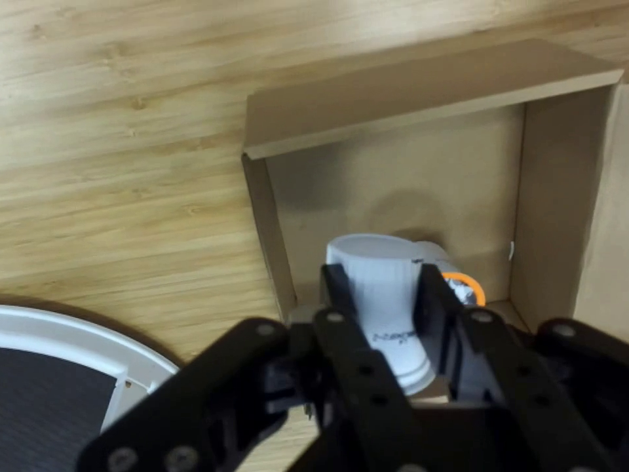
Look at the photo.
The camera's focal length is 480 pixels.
### Need the farther of the white can at column 379, row 283 and the surface at column 8, row 394 from the camera.
surface at column 8, row 394

### Depth order question: does the surface at column 130, row 237 come after the surface at column 325, row 46 going away from the camera? True or false?
true

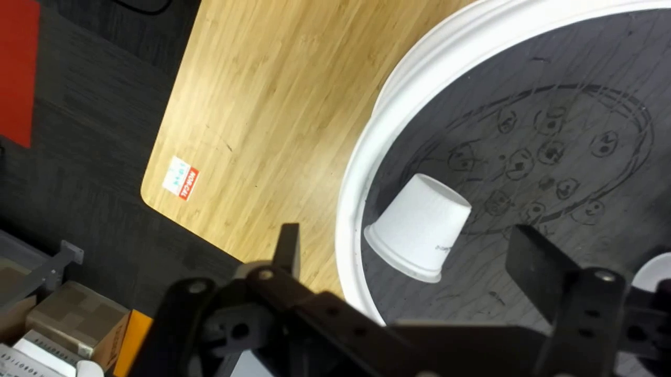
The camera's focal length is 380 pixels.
### Need the farther of the tipped can at column 422, row 228 and the surface at column 198, row 87 from the camera.
surface at column 198, row 87

### Depth order question: does the surface at column 39, row 311 come after the surface at column 220, row 63 going away from the camera? True or false?
true

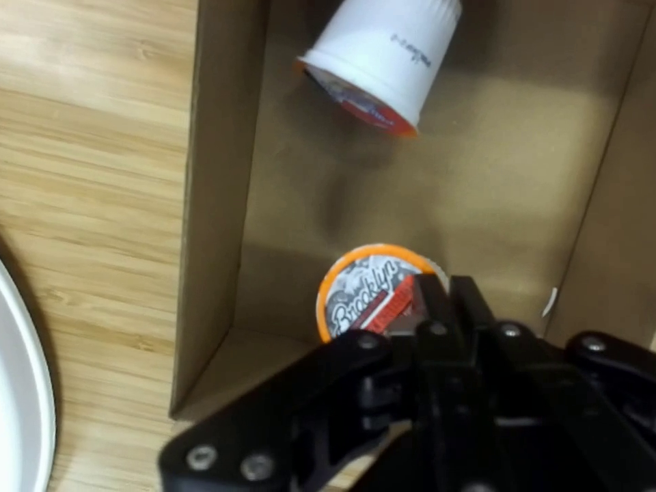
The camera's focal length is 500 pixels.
### Need the farther of the box wall at column 214, row 205 and the surface at column 449, row 466 from the camera.
box wall at column 214, row 205

